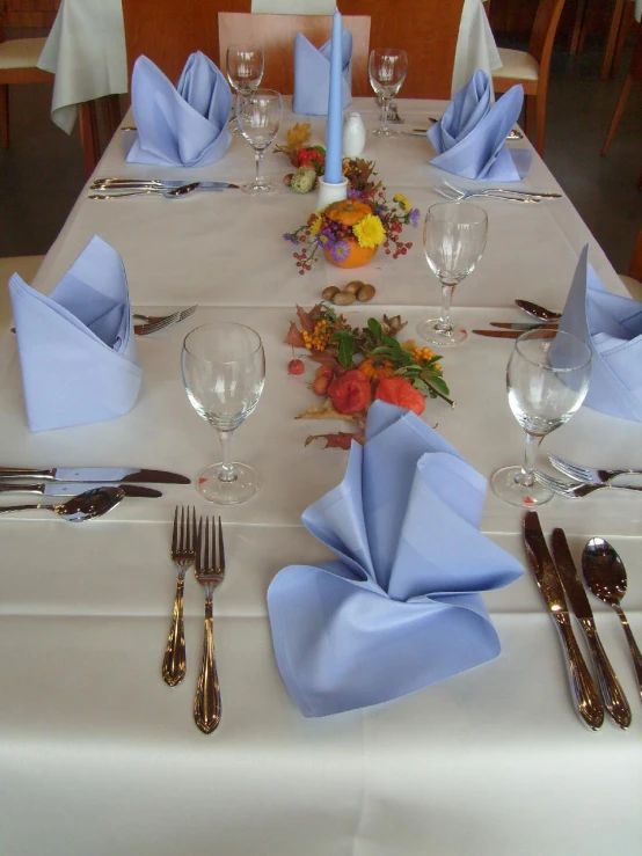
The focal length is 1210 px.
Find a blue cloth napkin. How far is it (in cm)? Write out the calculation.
Position in the image: (388, 576)
Endpoints: (335, 712), (439, 437)
Apparent span = sqrt((439 - 335)**2 + (712 - 437)**2) = 294 px
Real span ~ 22.6 cm
Distance = focal length * real span / apparent span = 1210 * 22.6 / 294 = 93.0 cm
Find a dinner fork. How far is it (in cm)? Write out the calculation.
Position in the image: (210, 582)
Endpoints: (208, 732), (212, 517)
Apparent span = sqrt((212 - 208)**2 + (732 - 517)**2) = 215 px
Real span ~ 16.3 cm
Distance = focal length * real span / apparent span = 1210 * 16.3 / 215 = 91.7 cm
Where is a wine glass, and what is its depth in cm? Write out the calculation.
Position in the image: (225, 399)
Endpoints: (220, 322), (230, 503)
Apparent span = sqrt((230 - 220)**2 + (503 - 322)**2) = 181 px
Real span ~ 15.6 cm
Distance = focal length * real span / apparent span = 1210 * 15.6 / 181 = 104.3 cm
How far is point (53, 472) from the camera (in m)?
1.068
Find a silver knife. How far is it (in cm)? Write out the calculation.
Position in the image: (561, 622)
Endpoints: (526, 513), (596, 729)
Apparent span = sqrt((596 - 526)**2 + (729 - 513)**2) = 227 px
Real span ~ 17.8 cm
Distance = focal length * real span / apparent span = 1210 * 17.8 / 227 = 94.9 cm
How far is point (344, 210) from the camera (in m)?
1.399
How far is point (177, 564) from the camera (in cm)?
98.9
